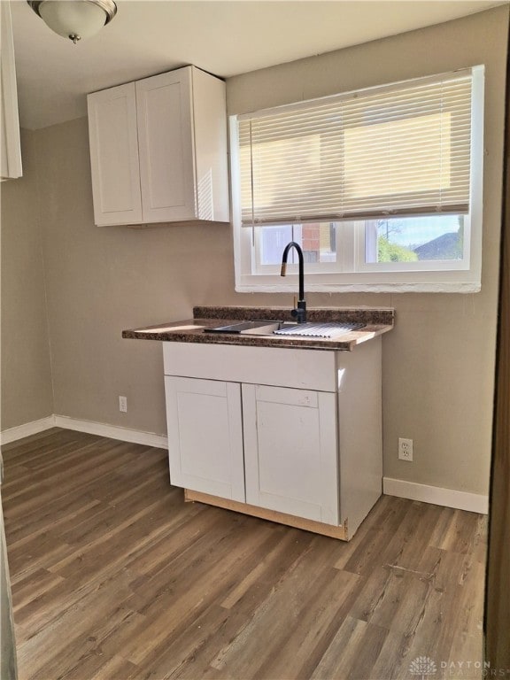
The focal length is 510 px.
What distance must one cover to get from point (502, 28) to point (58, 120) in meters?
2.85

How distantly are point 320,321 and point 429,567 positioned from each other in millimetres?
1283

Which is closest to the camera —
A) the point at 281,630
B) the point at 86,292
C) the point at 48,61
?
the point at 281,630

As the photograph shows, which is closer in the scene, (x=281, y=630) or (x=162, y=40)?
(x=281, y=630)

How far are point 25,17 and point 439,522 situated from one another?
2.85m

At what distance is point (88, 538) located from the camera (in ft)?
7.84

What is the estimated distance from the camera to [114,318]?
3664mm

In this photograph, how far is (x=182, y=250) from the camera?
327 centimetres

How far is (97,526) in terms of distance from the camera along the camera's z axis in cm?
250

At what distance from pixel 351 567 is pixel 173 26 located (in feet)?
7.96

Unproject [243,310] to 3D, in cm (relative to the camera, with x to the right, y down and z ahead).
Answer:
(-7, -18, 304)

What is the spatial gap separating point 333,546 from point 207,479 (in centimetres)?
69

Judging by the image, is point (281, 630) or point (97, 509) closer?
point (281, 630)

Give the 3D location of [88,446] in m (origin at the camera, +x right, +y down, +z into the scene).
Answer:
(-1.17, 0.75, 3.62)

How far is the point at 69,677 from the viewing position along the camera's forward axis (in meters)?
1.58

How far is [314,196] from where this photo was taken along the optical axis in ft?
8.97

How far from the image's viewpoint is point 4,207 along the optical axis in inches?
144

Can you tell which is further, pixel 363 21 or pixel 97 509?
pixel 97 509

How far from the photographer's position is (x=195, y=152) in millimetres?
2758

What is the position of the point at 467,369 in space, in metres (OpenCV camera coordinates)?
(1.02, 0.14, 2.45)

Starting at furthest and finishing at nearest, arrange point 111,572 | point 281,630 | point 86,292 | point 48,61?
point 86,292, point 48,61, point 111,572, point 281,630

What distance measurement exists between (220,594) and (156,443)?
171cm

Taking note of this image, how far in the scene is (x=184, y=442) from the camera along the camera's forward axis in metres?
2.62
